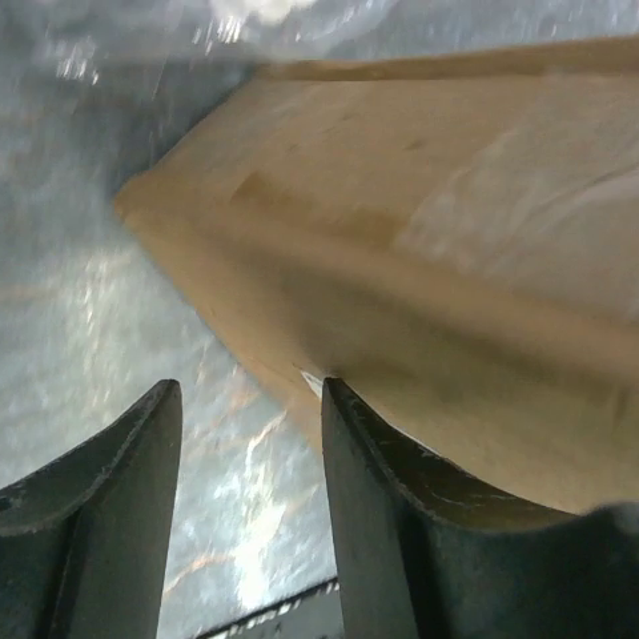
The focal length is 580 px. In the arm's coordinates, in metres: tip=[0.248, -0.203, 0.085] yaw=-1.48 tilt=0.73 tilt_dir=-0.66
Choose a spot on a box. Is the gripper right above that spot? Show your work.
Box: pixel (493, 232)
Where the gripper would land: (142, 307)
Gap right in the image ≈ 0.022 m
Gap up in the image ≈ 0.049 m
Image right, in the arm's axes = (cos(yaw), sin(yaw)) = (cos(-1.48), sin(-1.48)) = (0.091, -0.996)
Image up, in the arm's axes = (-sin(yaw), cos(yaw)) = (0.996, 0.091)
Move = gap right * image right + gap up * image up = 0.022 * (0.091, -0.996) + 0.049 * (0.996, 0.091) = (0.051, -0.017) m
Goal = tip + move = (0.248, -0.203) + (0.051, -0.017) = (0.299, -0.220) m
Distance to move = sqrt(0.051^2 + (-0.017)^2) = 0.054 m
Lined up (within 0.02 m)? 0.054 >= 0.02, so no
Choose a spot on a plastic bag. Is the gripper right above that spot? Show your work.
Plastic bag: pixel (108, 32)
Where the gripper would land: (142, 307)
Gap right in the image ≈ -0.005 m
Gap up in the image ≈ 0.090 m
Image right, in the arm's axes = (cos(yaw), sin(yaw)) = (cos(-1.48), sin(-1.48)) = (0.091, -0.996)
Image up, in the arm's axes = (-sin(yaw), cos(yaw)) = (0.996, 0.091)
Move = gap right * image right + gap up * image up = -0.005 * (0.091, -0.996) + 0.090 * (0.996, 0.091) = (0.089, 0.013) m
Goal = tip + move = (0.248, -0.203) + (0.089, 0.013) = (0.337, -0.190) m
Distance to move = sqrt(0.089^2 + 0.013^2) = 0.090 m
Lined up (within 0.02 m)? 0.090 >= 0.02, so no
